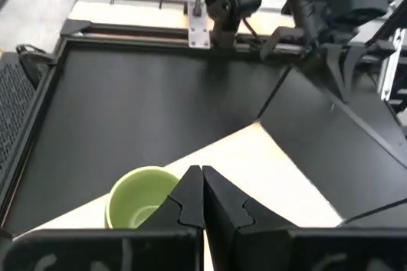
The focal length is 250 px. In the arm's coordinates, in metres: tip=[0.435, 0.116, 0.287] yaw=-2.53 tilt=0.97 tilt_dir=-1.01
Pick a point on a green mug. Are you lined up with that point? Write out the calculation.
Green mug: at (139, 201)
Where the gripper would land, going straight down: (172, 269)
Gap right in the picture ≈ -0.045 m
Gap up in the picture ≈ 0.061 m
Picture right, in the arm's axes = (cos(yaw), sin(yaw)) = (cos(-2.53), sin(-2.53)) = (-0.819, -0.574)
Picture up, in the arm's axes = (-sin(yaw), cos(yaw)) = (0.574, -0.819)
Move = gap right × picture right + gap up × picture up = -0.045 × (-0.819, -0.574) + 0.061 × (0.574, -0.819) = (0.072, -0.024) m
New position = tip + move = (0.435, 0.116) + (0.072, -0.024) = (0.507, 0.092) m
Distance to move = √(0.072² + (-0.024)²) = 0.076 m
Lined up (within 0.02 m)? 0.076 ≥ 0.02, so no
